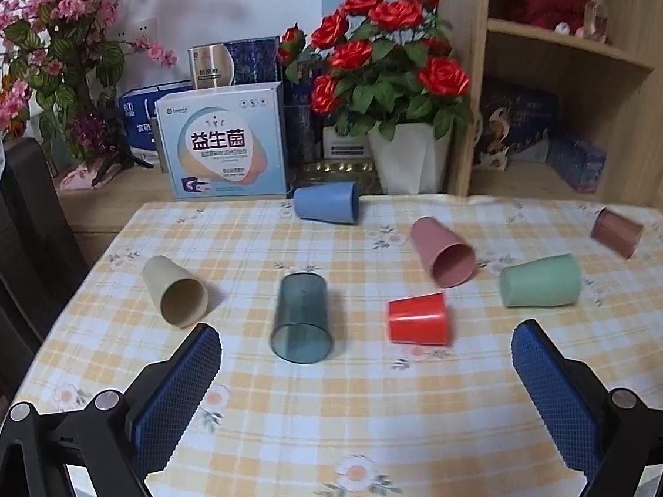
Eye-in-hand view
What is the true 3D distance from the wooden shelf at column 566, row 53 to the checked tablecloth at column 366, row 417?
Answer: 101.3 cm
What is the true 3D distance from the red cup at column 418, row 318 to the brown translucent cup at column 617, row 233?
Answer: 43.4 cm
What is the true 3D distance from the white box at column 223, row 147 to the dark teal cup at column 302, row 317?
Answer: 48.2 cm
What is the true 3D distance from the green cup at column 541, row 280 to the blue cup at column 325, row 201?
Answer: 35.6 cm
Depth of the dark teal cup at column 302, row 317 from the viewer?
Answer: 35.9 cm
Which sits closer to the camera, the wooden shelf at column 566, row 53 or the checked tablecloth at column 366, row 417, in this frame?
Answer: the checked tablecloth
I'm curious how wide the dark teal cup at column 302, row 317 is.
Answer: 6.0 cm
